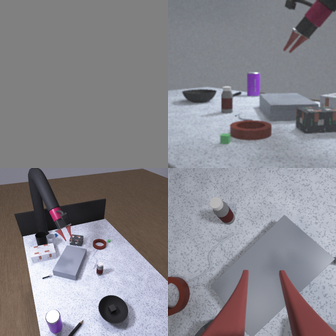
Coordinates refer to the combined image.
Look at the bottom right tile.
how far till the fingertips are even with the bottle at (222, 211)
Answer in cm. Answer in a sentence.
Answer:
Along the tool axis, the bottle at (222, 211) sits beyond the tool tip by 22.6 cm.
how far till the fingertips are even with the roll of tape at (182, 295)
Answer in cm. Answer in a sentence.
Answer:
Along the tool axis, the roll of tape at (182, 295) sits beyond the tool tip by 13.4 cm.
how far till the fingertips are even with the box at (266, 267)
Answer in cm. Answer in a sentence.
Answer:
Along the tool axis, the box at (266, 267) sits beyond the tool tip by 13.5 cm.
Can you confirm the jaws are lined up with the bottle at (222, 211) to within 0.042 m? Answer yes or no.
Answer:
No
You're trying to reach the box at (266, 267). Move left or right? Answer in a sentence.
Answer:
Relative to the end effector, the box at (266, 267) falls on the right.
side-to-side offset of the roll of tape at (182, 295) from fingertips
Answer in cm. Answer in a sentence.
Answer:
The TCP must translate sideways to align with the roll of tape at (182, 295), by 21.3 cm left.
